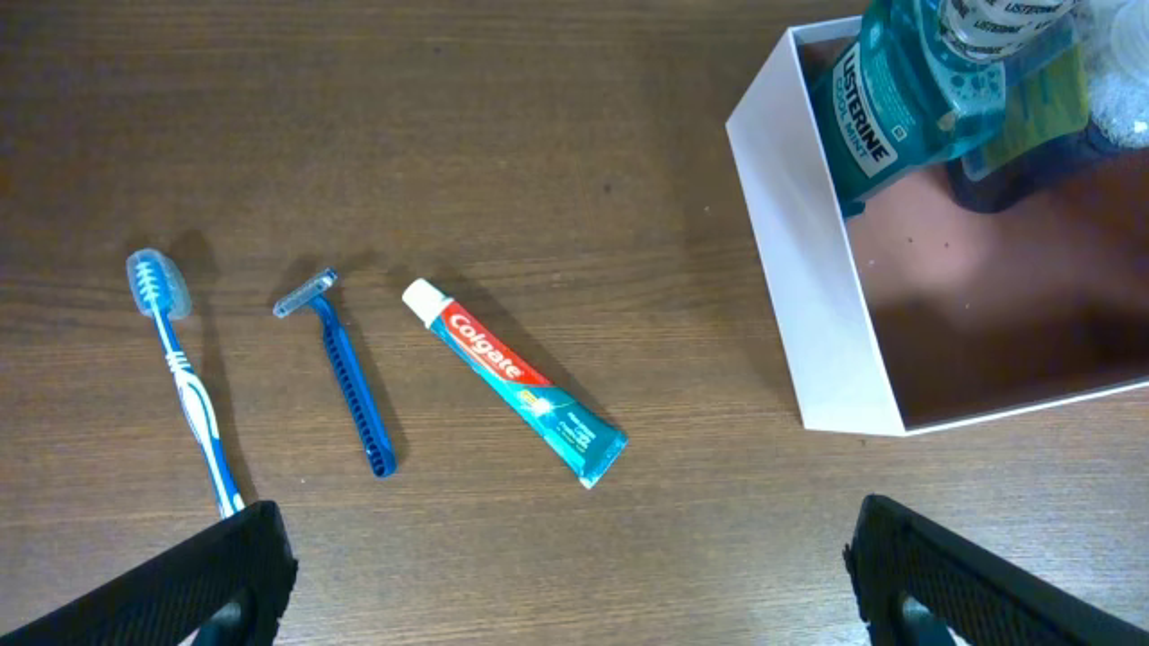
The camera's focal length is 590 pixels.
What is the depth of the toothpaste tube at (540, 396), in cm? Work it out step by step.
Real size ≈ 14.1 cm
Opposite edges: (423, 280), (609, 465)
Size in the image = √((609 - 423)² + (465 - 280)²) = 262 px
Distance from the camera = focal length × real size / size in the image = 590 × 14.1 / 262 = 31.8 cm
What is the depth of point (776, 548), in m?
0.322
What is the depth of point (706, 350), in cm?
33.6
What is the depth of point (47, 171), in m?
0.330
